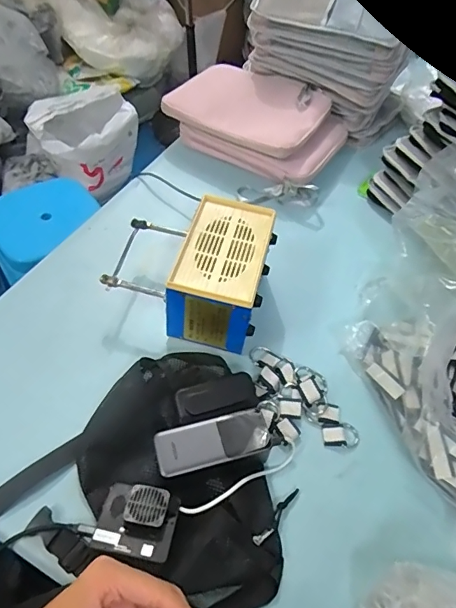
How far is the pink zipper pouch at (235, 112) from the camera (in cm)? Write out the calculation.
Opposite edges: (179, 86), (314, 133)
Actual span ≈ 28.1 cm
Span in pixels = √((314 − 179)² + (133 − 86)²) = 143 px
Focal length ≈ 450 px
Distance from the camera = focal length × actual span ÷ span in pixels = 450 × 28.1 ÷ 143 = 88.4 cm
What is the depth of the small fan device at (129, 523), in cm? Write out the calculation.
Opposite edges: (100, 514), (174, 529)
Actual span ≈ 7.8 cm
Span in pixels = √((174 − 100)² + (529 − 514)²) = 76 px
Distance from the camera = focal length × actual span ÷ span in pixels = 450 × 7.8 ÷ 76 = 46.2 cm
